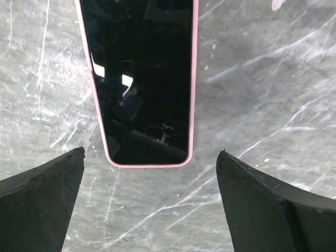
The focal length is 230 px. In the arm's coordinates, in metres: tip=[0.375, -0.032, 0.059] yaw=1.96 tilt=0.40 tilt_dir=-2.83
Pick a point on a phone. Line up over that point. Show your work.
Phone: pixel (142, 79)
Spot straight below the gripper: (150, 125)
Error right in the image: about -0.006 m
Error up in the image: about 0.038 m
Image right, in the arm's axes = (cos(yaw), sin(yaw)) = (cos(1.96), sin(1.96)) = (-0.379, 0.925)
Image up, in the arm's axes = (-sin(yaw), cos(yaw)) = (-0.925, -0.379)
Move = error right * image right + error up * image up = -0.006 * (-0.379, 0.925) + 0.038 * (-0.925, -0.379) = (-0.033, -0.020) m
Target = tip + move = (0.375, -0.032) + (-0.033, -0.020) = (0.342, -0.052) m
Distance to move = sqrt((-0.033)^2 + (-0.020)^2) = 0.039 m
Lined up before moving (within 0.02 m)? 0.039 >= 0.02, so no
